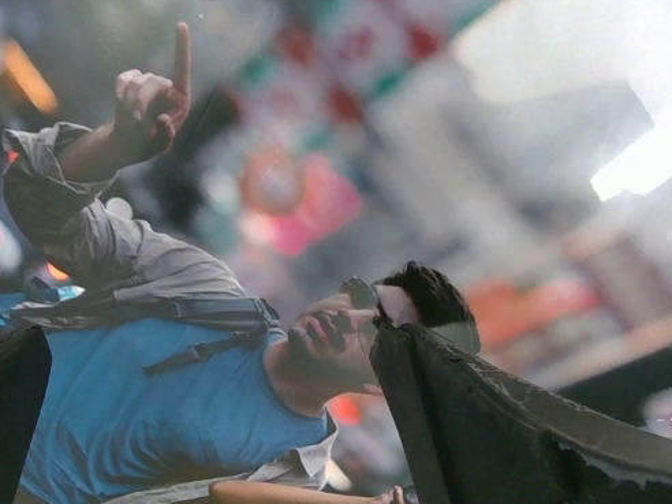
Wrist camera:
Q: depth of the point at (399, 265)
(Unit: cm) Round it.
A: 15 centimetres.
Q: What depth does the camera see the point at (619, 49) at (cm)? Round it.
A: 12 centimetres.
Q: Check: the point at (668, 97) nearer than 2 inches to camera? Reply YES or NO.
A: NO.
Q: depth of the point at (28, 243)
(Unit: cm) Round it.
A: 17 centimetres.
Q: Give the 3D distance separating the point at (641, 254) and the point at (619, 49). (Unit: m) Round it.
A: 0.05 metres.
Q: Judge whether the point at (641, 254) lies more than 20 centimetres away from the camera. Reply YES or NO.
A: NO.
